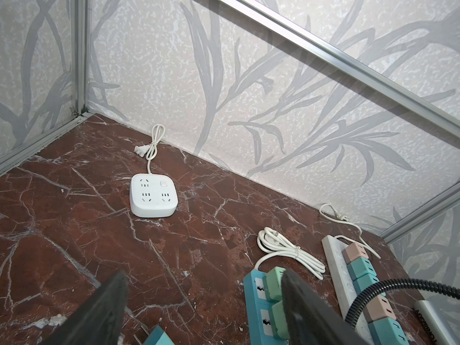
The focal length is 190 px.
Relative to the blue power strip at pixel 261,332, which way, right or left in the camera view, is the gripper's sideways misalignment?
left
Suppose the white square power strip at pixel 154,199 was accidentally set down in the blue power strip at pixel 261,332's spot. To return it, should it go left or right in this view?
left
Annotating this image, I draw a line starting at the white square power strip at pixel 154,199 and ending at the gripper. Does it head left or right?
right
